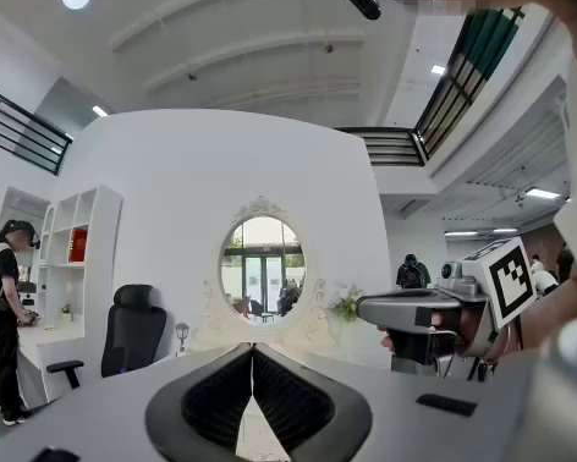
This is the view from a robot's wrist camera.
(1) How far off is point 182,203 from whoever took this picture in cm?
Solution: I'd estimate 108.4 centimetres.
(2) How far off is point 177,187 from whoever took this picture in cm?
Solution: I'd estimate 111.7 centimetres.
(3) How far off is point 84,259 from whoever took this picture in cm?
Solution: I'd estimate 75.4 centimetres.
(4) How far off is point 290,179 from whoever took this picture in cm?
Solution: I'd estimate 108.0 centimetres.
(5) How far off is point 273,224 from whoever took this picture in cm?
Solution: I'd estimate 102.1 centimetres.
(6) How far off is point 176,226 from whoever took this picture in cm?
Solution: I'd estimate 105.0 centimetres.
